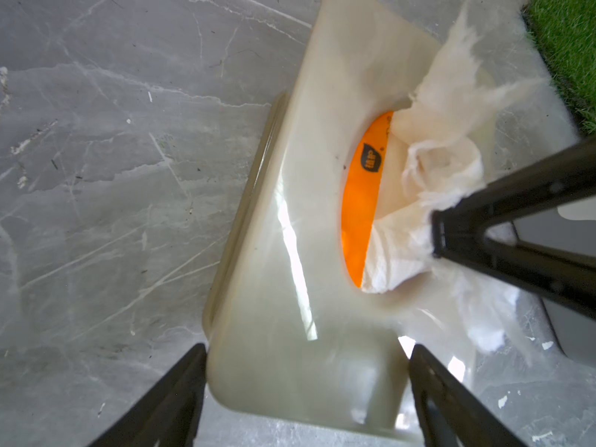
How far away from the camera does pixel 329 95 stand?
0.317 feet

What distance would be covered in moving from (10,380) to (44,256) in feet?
0.20

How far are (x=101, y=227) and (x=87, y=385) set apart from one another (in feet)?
0.28

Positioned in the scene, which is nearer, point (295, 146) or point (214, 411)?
point (295, 146)

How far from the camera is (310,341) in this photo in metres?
0.09

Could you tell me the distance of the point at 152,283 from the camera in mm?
164

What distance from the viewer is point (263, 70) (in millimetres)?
209

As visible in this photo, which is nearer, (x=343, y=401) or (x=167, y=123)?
(x=343, y=401)

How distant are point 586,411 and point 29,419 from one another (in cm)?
44.6

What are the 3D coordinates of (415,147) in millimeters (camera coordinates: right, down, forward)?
(48, -29, 99)

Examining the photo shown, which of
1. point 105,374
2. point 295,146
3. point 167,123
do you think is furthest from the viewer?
point 167,123

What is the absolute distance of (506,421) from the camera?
216 mm

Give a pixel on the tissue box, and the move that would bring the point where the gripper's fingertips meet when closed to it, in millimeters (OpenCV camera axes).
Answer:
(293, 193), offset (-4, -58, -6)

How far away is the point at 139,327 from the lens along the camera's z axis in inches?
6.24

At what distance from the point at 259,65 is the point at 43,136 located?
0.16 metres

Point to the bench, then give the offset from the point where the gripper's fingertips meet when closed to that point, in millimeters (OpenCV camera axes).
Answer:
(80, 193), offset (-141, -66, 65)

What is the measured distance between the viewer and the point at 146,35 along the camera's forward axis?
188 millimetres

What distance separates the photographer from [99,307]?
15.5 cm

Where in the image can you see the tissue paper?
(436,163)

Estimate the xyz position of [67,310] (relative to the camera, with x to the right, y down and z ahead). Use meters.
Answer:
(-0.135, 0.048, 0.151)
